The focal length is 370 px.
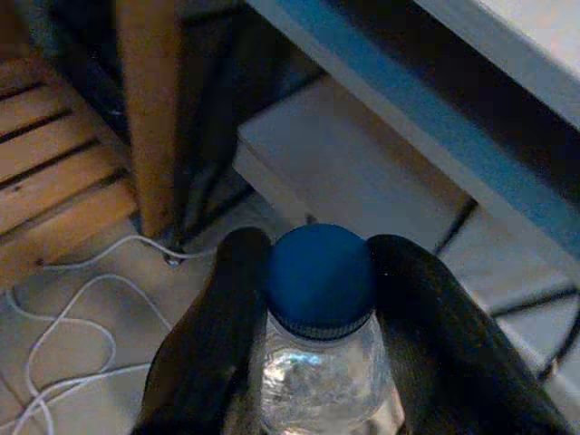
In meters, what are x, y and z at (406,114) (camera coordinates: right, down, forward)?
(0.056, -0.048, 0.177)

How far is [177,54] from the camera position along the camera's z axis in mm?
370

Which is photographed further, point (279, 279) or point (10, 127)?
point (10, 127)

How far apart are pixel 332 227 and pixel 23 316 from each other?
0.712 meters

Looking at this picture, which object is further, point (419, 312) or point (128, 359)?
point (128, 359)

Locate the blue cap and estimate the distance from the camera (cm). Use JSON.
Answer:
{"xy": [319, 276], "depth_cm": 8.7}

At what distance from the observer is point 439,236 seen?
0.471m

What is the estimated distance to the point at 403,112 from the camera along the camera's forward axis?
177 mm

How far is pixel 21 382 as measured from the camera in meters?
0.574

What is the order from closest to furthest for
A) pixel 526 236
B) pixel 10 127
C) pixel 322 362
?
pixel 322 362 → pixel 526 236 → pixel 10 127

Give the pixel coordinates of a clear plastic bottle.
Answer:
[321,371]

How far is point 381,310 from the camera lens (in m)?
0.088

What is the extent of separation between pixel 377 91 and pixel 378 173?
12.70 inches

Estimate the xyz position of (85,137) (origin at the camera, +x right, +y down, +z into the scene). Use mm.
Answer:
(-354, -131, 632)

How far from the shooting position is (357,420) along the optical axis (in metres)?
0.118

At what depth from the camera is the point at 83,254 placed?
67.5 centimetres

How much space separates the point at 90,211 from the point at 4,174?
135 mm

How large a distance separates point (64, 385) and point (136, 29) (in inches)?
22.06

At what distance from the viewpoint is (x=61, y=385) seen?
23.07 inches
